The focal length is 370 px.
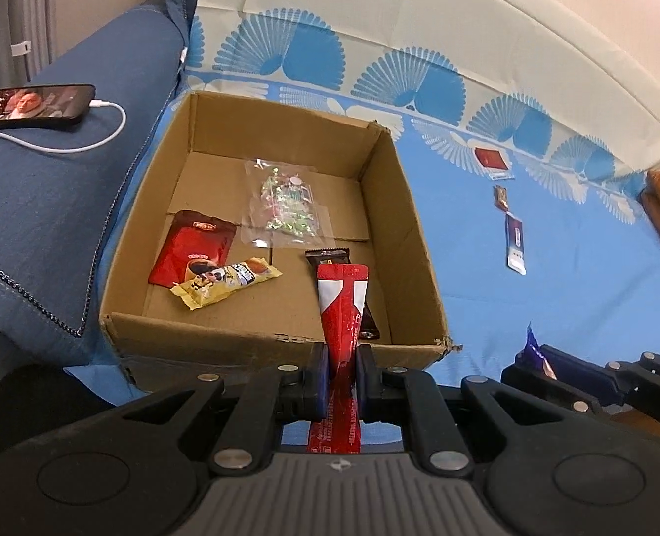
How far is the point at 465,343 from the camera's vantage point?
458 millimetres

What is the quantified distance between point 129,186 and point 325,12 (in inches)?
19.82

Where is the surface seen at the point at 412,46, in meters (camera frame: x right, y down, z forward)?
(0.173, -0.475, 0.672)

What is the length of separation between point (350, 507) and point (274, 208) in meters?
0.43

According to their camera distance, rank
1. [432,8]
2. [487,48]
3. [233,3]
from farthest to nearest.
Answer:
[487,48], [432,8], [233,3]

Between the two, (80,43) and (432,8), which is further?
(432,8)

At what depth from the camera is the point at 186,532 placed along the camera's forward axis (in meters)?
0.04

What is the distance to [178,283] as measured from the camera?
364 mm

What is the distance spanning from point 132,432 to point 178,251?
35.1 cm

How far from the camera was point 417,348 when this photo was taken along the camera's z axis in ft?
0.93

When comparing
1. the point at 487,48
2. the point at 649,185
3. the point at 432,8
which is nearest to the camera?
the point at 432,8

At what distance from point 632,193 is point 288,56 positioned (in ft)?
4.05

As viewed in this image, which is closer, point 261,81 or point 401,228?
point 401,228

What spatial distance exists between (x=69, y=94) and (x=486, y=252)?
64.8cm

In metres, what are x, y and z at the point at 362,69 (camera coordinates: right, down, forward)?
(0.067, -0.424, 0.702)

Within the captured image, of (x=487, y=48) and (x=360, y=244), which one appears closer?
(x=360, y=244)

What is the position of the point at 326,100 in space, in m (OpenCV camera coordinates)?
(-0.009, -0.359, 0.730)

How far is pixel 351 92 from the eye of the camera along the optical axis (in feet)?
2.41

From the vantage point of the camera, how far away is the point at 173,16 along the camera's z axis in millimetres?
546

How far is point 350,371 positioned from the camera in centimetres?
14.6

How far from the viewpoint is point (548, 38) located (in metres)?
0.65

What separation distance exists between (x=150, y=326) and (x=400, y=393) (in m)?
0.20

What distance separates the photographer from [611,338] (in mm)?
529
